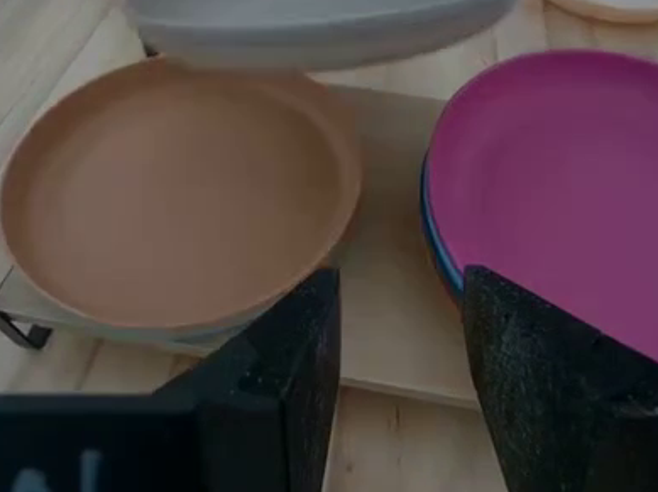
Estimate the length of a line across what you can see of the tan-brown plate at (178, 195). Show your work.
Physical span ~ 17.2 cm
Edges: (4, 177), (350, 218)
Span in the image = sqrt((350 - 4)**2 + (218 - 177)**2) = 348 px
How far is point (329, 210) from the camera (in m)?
0.300
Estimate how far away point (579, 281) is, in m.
0.255
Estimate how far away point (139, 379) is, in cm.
28.8
